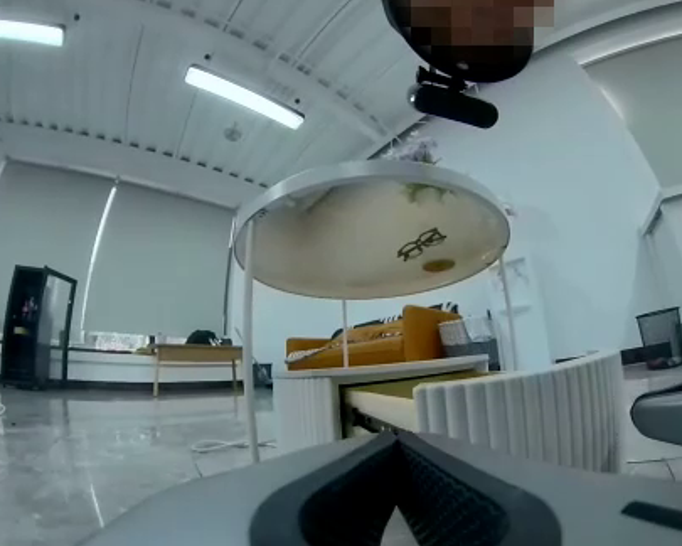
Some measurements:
How far does the spot at pixel (613, 248) lie from the point of view of this shot?
1: 104.3 centimetres 2: 206.9 centimetres
-> 1
Checking: how far is the spot at pixel (460, 133) from my camera right now?
1: 138.8 centimetres 2: 217.6 centimetres
-> 2
Camera distance of the spot at pixel (600, 174)?
1: 178.7 centimetres 2: 423.6 centimetres 3: 275.1 centimetres 4: 116.0 centimetres
-> 4
Say how far the spot at pixel (460, 133) is from the spot at pixel (613, 221).
1: 160.5 centimetres 2: 39.1 centimetres 3: 79.2 centimetres 4: 325.4 centimetres
-> 1
distance camera the spot at pixel (251, 231)
1: 59.7 centimetres 2: 37.4 centimetres
-> 2
